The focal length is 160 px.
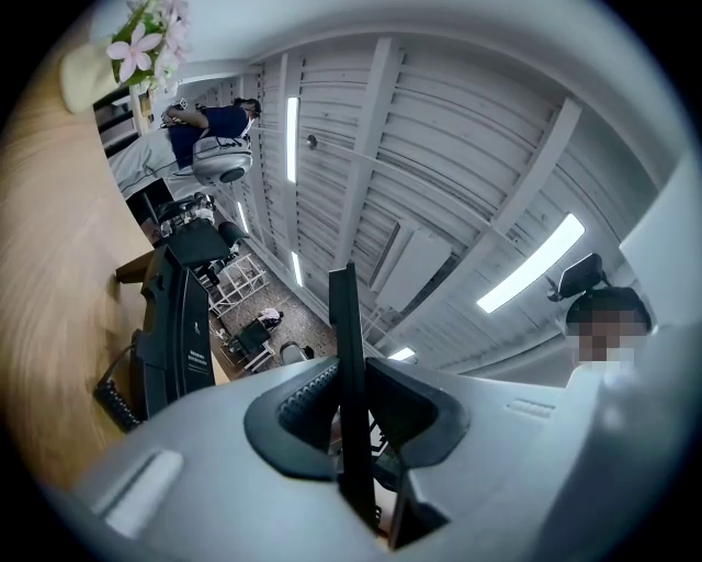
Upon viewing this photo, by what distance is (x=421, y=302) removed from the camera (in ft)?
7.821

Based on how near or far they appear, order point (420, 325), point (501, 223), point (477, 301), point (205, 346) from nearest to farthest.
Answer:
point (205, 346) < point (501, 223) < point (477, 301) < point (420, 325)

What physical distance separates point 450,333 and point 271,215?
5.138m

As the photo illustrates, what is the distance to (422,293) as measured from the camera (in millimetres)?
2470

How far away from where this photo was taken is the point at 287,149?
1.855 meters

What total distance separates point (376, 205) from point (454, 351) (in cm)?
292.3

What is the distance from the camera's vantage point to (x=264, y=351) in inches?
136.40

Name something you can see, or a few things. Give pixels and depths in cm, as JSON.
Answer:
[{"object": "handset", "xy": [344, 372], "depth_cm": 9.6}]

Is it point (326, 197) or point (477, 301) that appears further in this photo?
point (326, 197)

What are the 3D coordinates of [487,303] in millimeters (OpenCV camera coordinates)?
(1349, 230, 1371)

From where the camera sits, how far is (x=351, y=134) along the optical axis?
69.26 inches

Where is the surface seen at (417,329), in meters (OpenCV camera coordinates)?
(1.295, 0.980, 3.076)

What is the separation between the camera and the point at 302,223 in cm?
358.2

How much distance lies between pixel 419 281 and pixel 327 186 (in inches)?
83.10

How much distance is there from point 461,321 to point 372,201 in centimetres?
225.8

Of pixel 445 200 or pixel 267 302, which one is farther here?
pixel 267 302

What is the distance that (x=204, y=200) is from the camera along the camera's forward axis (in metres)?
4.411

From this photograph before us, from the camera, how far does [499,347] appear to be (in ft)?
6.462
